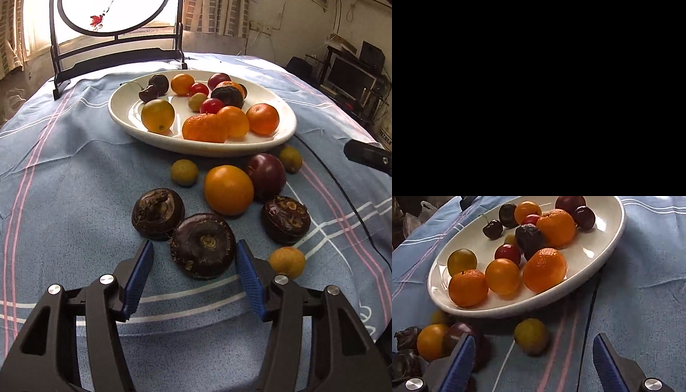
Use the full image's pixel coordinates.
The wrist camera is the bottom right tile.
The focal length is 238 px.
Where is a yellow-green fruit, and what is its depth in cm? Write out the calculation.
Pixel: (532, 336)
Edges: (520, 322), (544, 351)
Apparent size = √((544 - 520)² + (351 - 322)²) = 38 px
Physical size ≈ 3.0 cm
Distance = focal length × physical size / apparent size = 238 × 3.0 / 38 = 18.8 cm
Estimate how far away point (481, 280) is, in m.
0.240
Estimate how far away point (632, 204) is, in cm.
29.0
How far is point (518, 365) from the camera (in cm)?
18.1
